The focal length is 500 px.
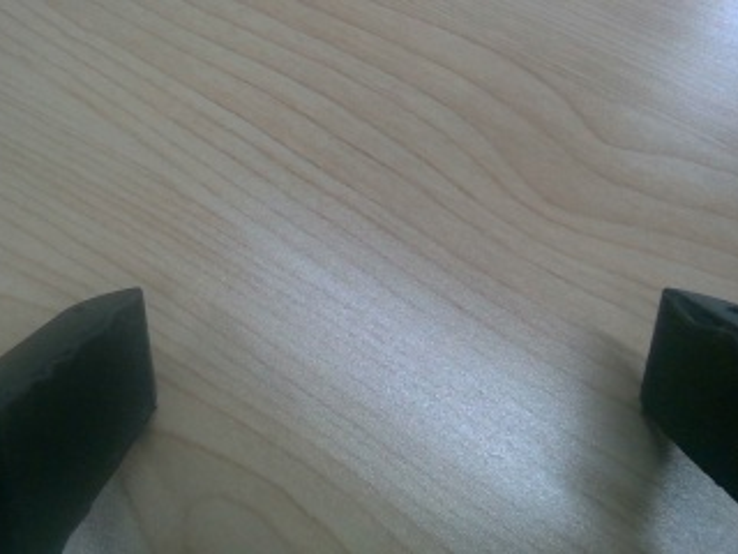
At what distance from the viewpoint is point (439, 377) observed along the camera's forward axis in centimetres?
9.9

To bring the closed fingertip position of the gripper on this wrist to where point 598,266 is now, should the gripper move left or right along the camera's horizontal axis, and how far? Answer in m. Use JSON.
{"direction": "right", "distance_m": 0.045}

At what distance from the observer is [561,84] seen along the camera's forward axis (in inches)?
5.30

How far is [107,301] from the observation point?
7.7 centimetres

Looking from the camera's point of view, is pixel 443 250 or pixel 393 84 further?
pixel 393 84

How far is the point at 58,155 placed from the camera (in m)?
0.120

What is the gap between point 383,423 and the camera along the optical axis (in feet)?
0.311

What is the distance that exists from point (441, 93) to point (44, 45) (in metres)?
0.112

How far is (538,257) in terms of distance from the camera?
111mm

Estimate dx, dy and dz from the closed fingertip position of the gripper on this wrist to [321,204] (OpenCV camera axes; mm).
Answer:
(-16, -23, 3)

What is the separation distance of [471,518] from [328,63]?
0.377 feet

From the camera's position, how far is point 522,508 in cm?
8.9

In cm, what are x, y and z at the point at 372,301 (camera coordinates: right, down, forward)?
(0.1, 0.5, 10.5)

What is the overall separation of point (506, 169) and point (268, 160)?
5.7 cm

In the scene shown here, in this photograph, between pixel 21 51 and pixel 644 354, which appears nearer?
pixel 644 354

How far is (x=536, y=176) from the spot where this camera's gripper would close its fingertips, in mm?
47

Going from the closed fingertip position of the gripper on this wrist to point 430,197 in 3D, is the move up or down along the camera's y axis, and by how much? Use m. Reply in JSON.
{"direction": "up", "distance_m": 0.025}

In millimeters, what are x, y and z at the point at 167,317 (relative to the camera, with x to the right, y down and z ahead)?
(-42, 8, 103)

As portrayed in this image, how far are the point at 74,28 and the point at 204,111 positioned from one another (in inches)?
2.08

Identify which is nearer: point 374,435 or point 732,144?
point 374,435

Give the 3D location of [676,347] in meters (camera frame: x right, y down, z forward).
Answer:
(0.046, 0.011, 0.076)

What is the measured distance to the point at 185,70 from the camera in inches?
5.26

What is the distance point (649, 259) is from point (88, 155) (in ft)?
0.437

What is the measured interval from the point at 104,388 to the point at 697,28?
0.175 metres

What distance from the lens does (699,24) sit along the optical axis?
5.77 inches
